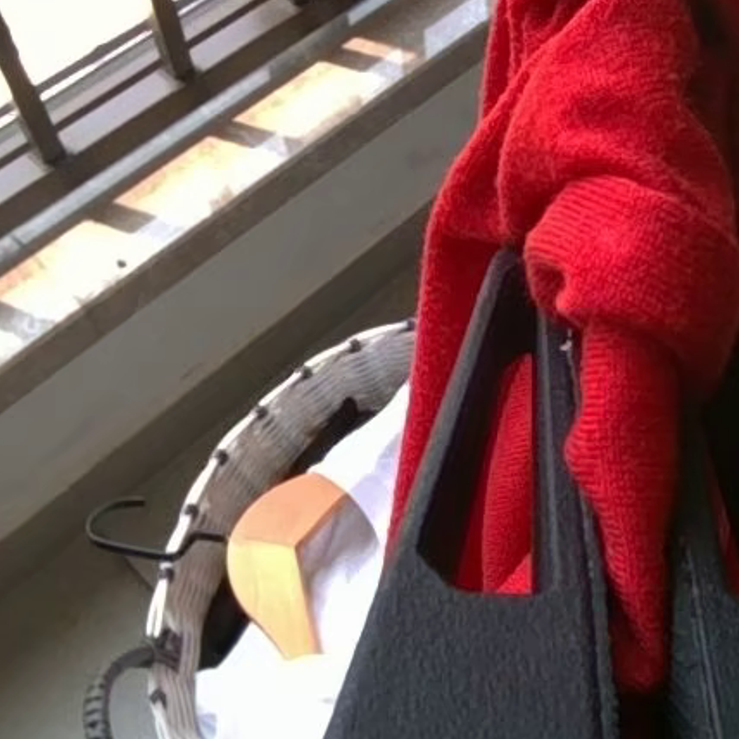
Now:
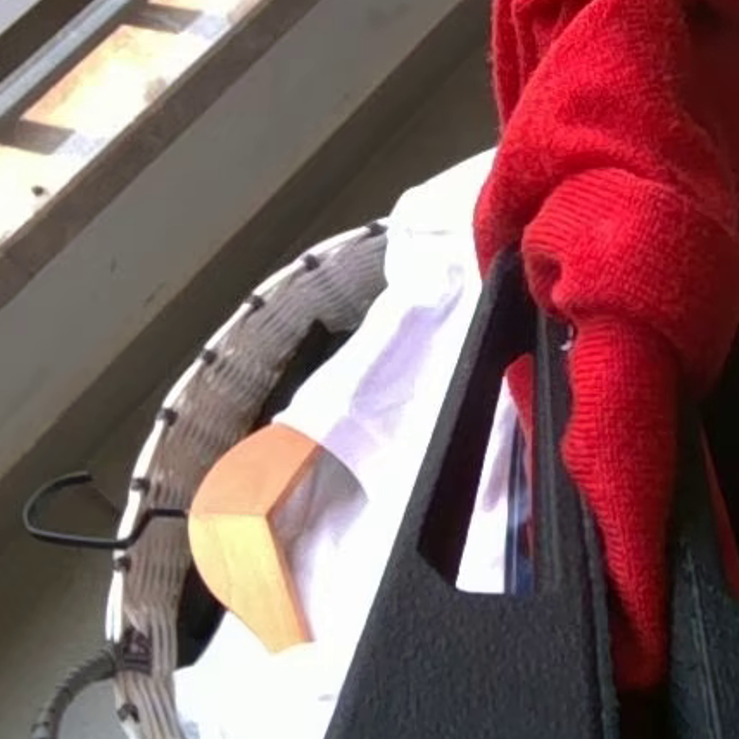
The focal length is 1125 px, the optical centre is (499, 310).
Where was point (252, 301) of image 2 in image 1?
[302, 371]
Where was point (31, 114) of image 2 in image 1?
[123, 199]
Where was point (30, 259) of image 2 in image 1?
[104, 320]
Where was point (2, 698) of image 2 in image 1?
out of view
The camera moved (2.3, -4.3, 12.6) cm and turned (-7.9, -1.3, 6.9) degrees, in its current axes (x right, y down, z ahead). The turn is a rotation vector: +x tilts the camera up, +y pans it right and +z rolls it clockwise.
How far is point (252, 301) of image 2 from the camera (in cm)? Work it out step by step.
In image 1: (302, 371)
Lens distortion: small
Corrected for the turn = (302, 371) rotated by (7.9, 1.3, -6.9) degrees = (327, 238)
Parallax in x = 327 - 252 = 75 px
Pixels from centre = 327 - 499 = -172 px
Depth = (focal length * move right - pixels from centre * move ahead) / parallax = (1125 * 2.3 - (-172) * 12.6) / 75 = (2587.5 - (-2167.2)) / 75 = 4754.7 / 75 = 63.4 cm
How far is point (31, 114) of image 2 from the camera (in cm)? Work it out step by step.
In image 1: (123, 199)
Lens distortion: small
Corrected for the turn = (123, 199) rotated by (7.9, 1.3, -6.9) degrees = (124, 87)
Parallax in x = 124 - 31 = 93 px
Pixels from centre = 124 - 499 = -375 px
Depth = (focal length * move right - pixels from centre * move ahead) / parallax = (1125 * 2.3 - (-375) * 12.6) / 93 = (2587.5 - (-4725)) / 93 = 7312.5 / 93 = 78.6 cm
